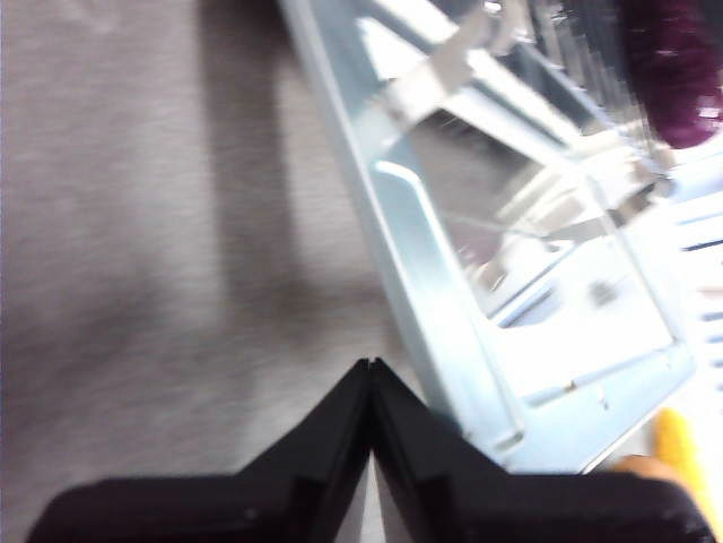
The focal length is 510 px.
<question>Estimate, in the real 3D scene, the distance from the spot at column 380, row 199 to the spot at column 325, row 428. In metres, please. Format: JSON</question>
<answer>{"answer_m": 0.052}</answer>
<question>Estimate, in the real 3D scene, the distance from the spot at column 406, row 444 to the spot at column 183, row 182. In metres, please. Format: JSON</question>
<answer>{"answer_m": 0.115}</answer>
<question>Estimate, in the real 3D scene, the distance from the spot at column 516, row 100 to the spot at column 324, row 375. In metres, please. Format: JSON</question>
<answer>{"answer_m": 0.153}</answer>
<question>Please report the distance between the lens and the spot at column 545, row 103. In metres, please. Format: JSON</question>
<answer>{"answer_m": 0.251}</answer>
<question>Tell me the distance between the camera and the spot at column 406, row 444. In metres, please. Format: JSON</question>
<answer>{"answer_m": 0.087}</answer>
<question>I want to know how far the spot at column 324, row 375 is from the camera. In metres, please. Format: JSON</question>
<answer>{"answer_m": 0.189}</answer>
